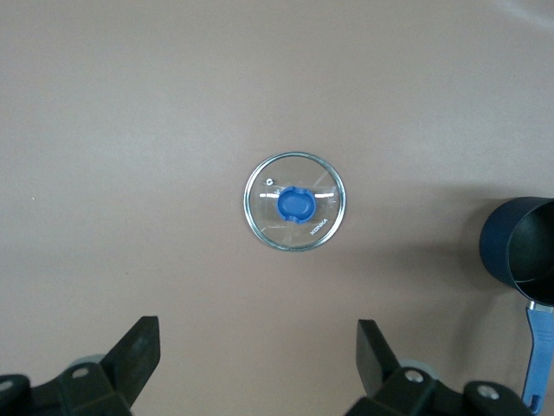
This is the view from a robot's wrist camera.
Q1. Edge to edge, how wide is the lid at (294, 201)? Tell me briefly.
A1. About 0.173 m.

Q2. How far away from the viewer does the pot at (523, 252) sit? Tell me briefly.
A2. About 0.576 m.

Q3. Distance of the lid at (294, 201) from the lens? Tell me briefly.
A3. About 0.522 m.

